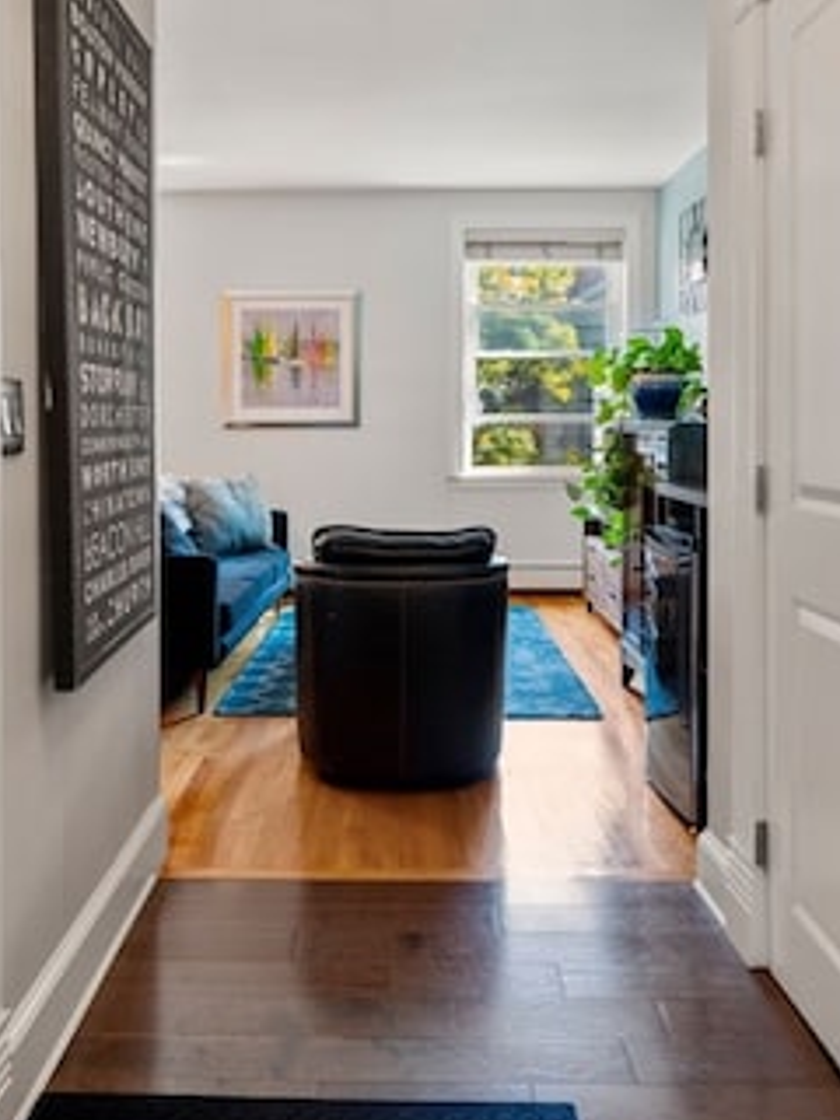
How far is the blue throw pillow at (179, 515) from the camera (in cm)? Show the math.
Edge pixels: (162, 477), (185, 555)
Actual span ≈ 34.3 cm
Apparent span = sqrt((185 - 162)^2 + (555 - 477)^2) = 81 px
Focal length ≈ 1040 px
Depth = focal length * actual span / apparent span = 1040 * 34.3 / 81 = 440.4 cm
